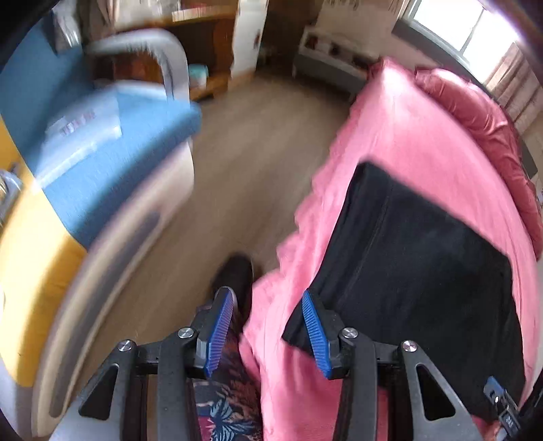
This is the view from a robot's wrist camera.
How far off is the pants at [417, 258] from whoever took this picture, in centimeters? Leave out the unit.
14.8
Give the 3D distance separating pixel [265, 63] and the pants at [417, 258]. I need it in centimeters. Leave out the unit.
174.2
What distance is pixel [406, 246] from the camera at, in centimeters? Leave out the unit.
15.4
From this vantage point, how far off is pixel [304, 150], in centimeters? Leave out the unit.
86.6
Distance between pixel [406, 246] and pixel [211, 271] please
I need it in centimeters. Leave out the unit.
51.6
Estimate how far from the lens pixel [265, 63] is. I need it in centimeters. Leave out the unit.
122.5
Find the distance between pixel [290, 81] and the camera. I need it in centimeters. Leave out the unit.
120.6
